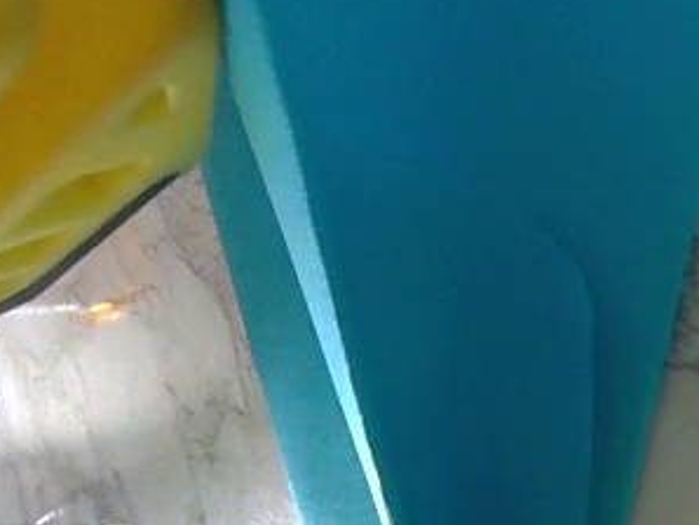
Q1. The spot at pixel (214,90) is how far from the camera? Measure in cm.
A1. I'd estimate 7.4 cm.

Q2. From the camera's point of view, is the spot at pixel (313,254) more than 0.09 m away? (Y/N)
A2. N

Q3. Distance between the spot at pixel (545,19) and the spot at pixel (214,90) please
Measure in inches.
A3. Around 1.0 in, point to point.

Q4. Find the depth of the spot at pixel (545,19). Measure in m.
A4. 0.062 m or so.

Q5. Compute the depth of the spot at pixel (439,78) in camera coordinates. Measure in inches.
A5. Close to 2.5 in.

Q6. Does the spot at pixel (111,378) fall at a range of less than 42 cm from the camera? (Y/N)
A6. Y

